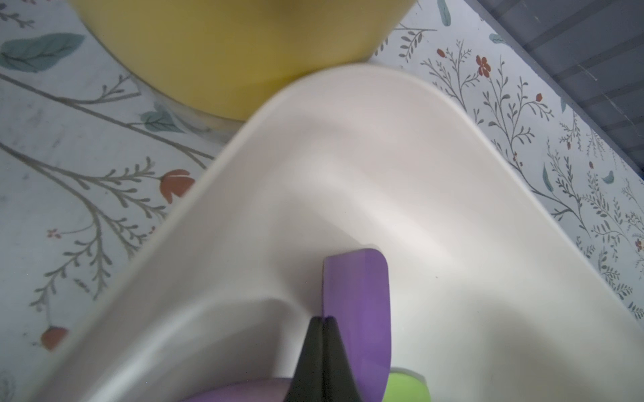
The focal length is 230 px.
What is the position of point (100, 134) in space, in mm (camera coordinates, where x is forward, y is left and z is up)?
(104, 102, 28)

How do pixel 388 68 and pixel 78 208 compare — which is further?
pixel 388 68

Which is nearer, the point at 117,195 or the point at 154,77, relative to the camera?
the point at 154,77

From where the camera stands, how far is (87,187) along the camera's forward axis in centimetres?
10.1

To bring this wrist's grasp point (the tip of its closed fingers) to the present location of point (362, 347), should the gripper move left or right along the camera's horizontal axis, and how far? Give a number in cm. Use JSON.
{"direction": "right", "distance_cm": 1.7}

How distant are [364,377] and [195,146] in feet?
0.421

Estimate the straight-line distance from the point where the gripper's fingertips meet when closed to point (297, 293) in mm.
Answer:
33

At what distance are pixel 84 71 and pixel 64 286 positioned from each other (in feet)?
0.297

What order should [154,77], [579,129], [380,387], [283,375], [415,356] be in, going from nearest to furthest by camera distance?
[154,77], [380,387], [283,375], [415,356], [579,129]

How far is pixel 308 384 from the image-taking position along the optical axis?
0.202 feet

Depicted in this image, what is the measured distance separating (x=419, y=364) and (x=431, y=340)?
1.6 cm

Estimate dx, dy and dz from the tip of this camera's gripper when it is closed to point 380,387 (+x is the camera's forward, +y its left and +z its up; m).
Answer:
(0.002, -0.026, -0.025)

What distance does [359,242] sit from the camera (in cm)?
13.1

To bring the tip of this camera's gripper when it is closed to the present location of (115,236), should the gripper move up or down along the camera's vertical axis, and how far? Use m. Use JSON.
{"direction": "up", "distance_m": 0.035}

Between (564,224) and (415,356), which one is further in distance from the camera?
(564,224)

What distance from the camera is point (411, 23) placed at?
17.4cm

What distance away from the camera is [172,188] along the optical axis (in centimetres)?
11.2

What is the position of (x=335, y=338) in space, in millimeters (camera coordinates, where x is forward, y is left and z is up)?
(79, -5, -46)

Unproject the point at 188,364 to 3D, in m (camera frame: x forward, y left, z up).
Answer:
(0.106, 0.063, -0.073)

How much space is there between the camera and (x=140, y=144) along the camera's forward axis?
0.357ft

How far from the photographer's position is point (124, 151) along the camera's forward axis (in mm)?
106

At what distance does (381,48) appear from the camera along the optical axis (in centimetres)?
16.2

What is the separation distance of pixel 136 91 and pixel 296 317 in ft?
0.443

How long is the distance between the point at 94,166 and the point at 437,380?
226 mm

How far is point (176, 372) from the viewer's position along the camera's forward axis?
10.4 cm

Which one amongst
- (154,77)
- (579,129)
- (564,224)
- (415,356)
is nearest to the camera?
(154,77)

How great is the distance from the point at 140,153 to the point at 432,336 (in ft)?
0.643
